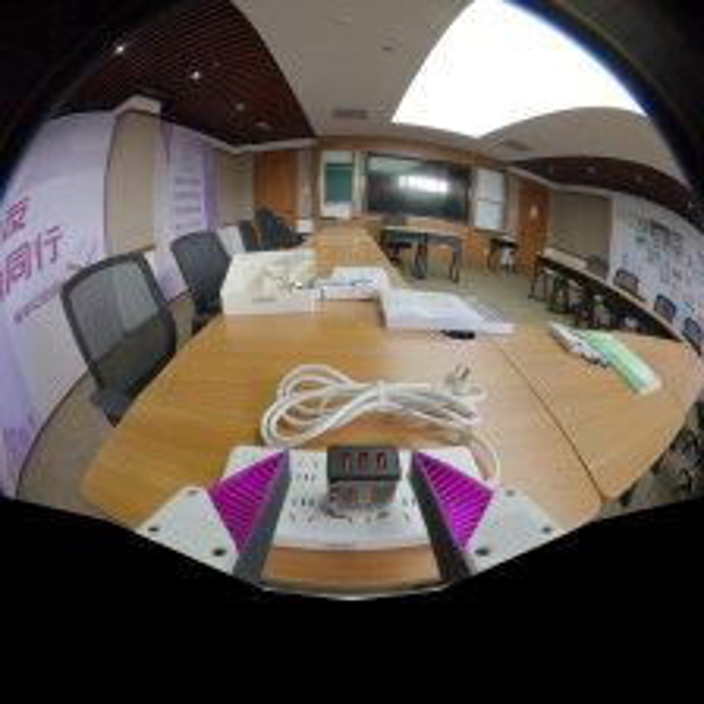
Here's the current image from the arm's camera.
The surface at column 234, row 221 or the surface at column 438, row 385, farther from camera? surface at column 234, row 221
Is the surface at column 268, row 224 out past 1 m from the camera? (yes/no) yes
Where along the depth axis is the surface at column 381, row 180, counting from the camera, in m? 4.72
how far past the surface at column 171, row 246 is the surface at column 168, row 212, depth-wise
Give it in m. 1.44
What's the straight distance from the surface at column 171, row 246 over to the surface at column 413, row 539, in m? 1.42
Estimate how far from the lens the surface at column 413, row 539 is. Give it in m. 0.16
